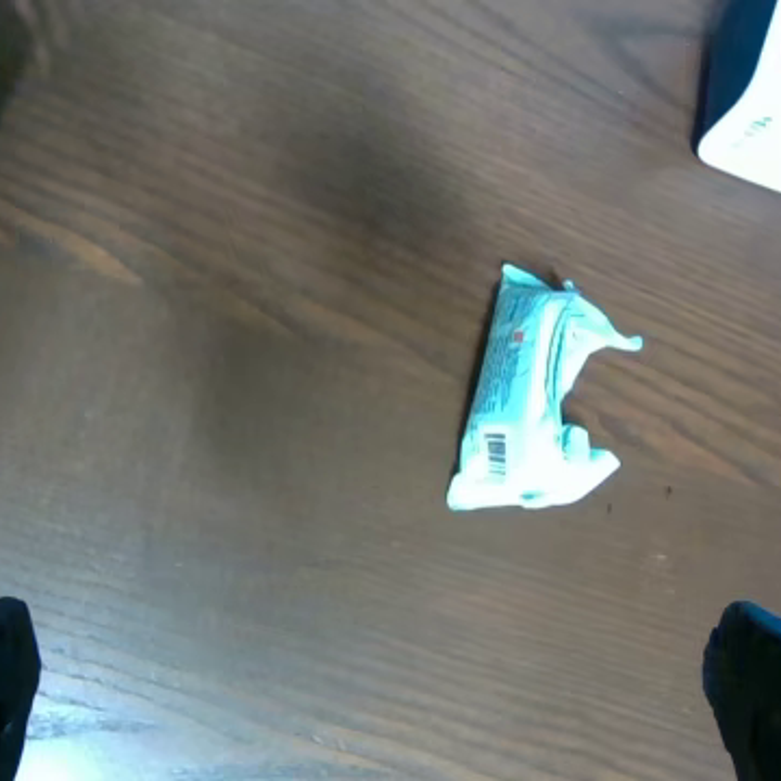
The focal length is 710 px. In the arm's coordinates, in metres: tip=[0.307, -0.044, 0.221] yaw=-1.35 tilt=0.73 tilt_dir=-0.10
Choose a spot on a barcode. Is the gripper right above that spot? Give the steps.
Barcode: at (495, 441)
Going straight down, the gripper lands at: (223, 580)
Offset right in the image ≈ 0.122 m
Offset up in the image ≈ 0.065 m
Image right, in the arm's axes = (cos(yaw), sin(yaw)) = (cos(-1.35), sin(-1.35)) = (0.219, -0.976)
Image up, in the arm's axes = (-sin(yaw), cos(yaw)) = (0.976, 0.219)
Move = offset right × image right + offset up × image up = 0.122 × (0.219, -0.976) + 0.065 × (0.976, 0.219) = (0.090, -0.105) m
Goal = tip + move = (0.307, -0.044) + (0.090, -0.105) = (0.397, -0.149) m
Distance to move = √(0.090² + (-0.105)²) = 0.138 m
Lined up (within 0.02 m)? 0.138 ≥ 0.02, so no
